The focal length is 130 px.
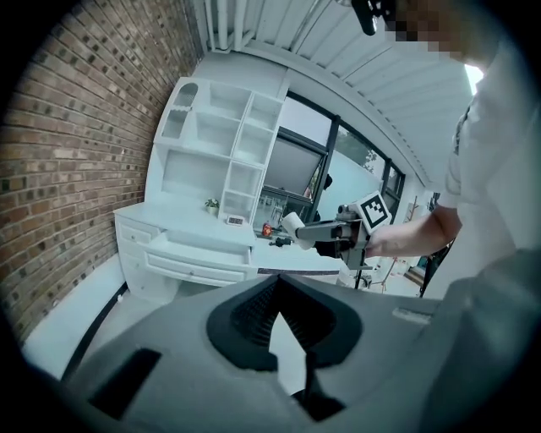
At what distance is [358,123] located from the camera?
1.625m

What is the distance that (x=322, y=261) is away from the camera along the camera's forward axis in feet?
6.003

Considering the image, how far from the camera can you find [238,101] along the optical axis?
3.329 feet

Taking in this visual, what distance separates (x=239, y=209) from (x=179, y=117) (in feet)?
3.416

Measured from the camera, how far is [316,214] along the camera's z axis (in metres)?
1.958

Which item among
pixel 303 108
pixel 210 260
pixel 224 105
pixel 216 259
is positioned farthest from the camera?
pixel 303 108

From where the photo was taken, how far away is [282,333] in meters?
0.788

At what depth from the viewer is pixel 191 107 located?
2.417 ft

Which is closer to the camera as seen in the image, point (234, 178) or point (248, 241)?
point (248, 241)

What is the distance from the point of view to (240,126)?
895mm

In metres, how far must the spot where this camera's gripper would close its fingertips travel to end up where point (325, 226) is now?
0.165

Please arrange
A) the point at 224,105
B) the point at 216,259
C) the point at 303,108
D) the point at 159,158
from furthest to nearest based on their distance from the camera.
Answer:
the point at 303,108
the point at 224,105
the point at 159,158
the point at 216,259

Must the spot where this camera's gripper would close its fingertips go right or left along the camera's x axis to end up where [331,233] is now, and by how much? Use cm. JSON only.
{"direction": "right", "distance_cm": 10.5}

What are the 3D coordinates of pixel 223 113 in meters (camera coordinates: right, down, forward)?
(-0.491, -1.000, 1.017)

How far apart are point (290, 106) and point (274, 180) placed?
114.2cm

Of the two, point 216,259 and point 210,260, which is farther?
point 216,259

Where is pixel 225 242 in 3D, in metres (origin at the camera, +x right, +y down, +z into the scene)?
(-0.287, 0.164, 0.725)

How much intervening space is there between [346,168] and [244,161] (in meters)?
1.811

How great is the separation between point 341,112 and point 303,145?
0.902 metres

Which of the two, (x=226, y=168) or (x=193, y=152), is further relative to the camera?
(x=226, y=168)

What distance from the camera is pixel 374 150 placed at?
6.574 ft

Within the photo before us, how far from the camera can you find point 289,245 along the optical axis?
1.857 m

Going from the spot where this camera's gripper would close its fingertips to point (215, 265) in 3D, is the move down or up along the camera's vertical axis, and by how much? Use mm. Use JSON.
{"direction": "down", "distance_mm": 178}

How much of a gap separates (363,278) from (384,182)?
87.46 inches

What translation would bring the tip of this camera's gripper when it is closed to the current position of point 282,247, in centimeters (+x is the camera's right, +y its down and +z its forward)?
(12.5, 40.8, 165.6)

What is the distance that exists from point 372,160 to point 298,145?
1.679 meters

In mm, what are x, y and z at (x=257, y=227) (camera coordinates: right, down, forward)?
(-239, 183, 1888)
